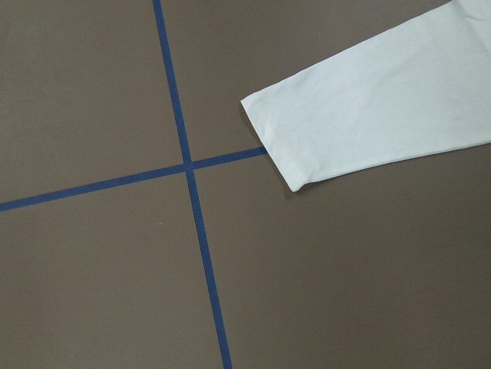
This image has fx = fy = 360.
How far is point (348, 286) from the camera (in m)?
0.415
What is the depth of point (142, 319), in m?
0.417
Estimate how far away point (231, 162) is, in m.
0.432
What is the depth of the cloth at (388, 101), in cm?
44.0
